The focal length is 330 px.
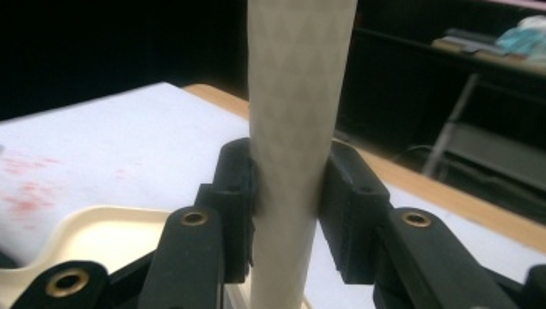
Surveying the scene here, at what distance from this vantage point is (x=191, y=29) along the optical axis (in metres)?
1.474

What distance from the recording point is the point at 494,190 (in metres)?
1.816

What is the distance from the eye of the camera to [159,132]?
1.528ft

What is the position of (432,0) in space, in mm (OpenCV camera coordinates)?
(761, -737, 1627)

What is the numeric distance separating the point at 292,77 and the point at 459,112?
1635 mm

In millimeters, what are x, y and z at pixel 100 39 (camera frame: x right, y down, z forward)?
(-593, -396, 1112)

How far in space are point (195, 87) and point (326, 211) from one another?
0.624m

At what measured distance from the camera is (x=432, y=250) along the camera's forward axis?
2.46 inches

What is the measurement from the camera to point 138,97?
0.551m

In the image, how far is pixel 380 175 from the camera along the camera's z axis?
49.1 cm

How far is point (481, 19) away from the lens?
150.8cm

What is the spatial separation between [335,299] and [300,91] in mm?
248

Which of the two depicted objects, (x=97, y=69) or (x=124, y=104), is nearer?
(x=124, y=104)

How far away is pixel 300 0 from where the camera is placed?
0.065m

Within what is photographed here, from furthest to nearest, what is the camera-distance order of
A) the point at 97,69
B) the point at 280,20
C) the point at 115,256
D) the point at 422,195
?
the point at 97,69 > the point at 422,195 > the point at 115,256 > the point at 280,20

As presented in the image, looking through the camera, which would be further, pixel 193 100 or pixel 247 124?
pixel 193 100

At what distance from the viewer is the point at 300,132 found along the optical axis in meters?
0.081

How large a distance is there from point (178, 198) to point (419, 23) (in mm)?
1732

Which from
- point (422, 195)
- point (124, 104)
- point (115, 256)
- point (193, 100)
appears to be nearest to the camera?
point (115, 256)

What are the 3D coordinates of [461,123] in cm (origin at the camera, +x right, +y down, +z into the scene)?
(85.0, -14.2, 153.9)

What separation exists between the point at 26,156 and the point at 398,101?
5.557ft

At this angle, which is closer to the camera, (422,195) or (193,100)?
(422,195)

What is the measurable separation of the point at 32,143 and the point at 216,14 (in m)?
1.211
